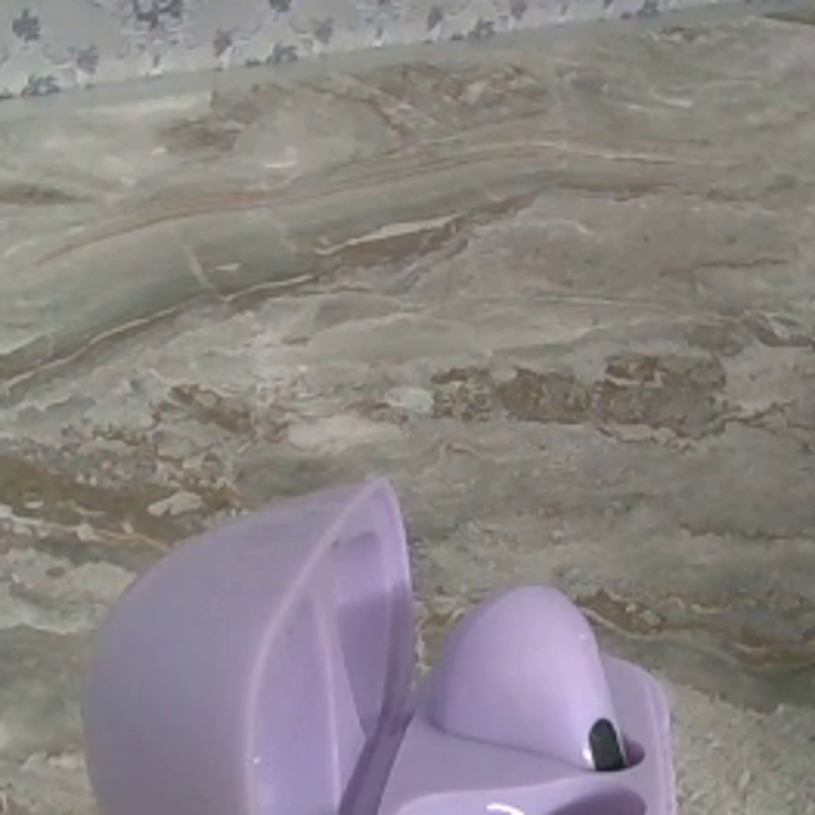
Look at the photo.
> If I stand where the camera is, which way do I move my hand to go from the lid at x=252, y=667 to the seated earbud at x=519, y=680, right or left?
right
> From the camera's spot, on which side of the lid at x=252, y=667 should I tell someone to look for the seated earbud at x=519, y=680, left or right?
right
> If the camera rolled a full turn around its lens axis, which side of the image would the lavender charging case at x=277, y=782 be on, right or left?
left
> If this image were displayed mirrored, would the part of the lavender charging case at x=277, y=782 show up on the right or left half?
right
